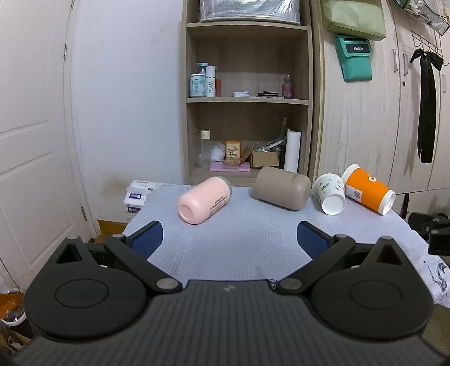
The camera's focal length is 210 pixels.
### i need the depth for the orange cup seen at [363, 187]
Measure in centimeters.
40.8 centimeters.

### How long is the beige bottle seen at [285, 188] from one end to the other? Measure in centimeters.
Best guess, 11.3 centimeters.

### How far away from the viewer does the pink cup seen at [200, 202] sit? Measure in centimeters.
Around 35.4 centimeters.

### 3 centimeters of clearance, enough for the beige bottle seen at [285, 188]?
no

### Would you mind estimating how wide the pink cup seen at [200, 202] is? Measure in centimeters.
roughly 5.8 centimeters

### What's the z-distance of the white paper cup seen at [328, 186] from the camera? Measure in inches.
Approximately 15.8 inches.

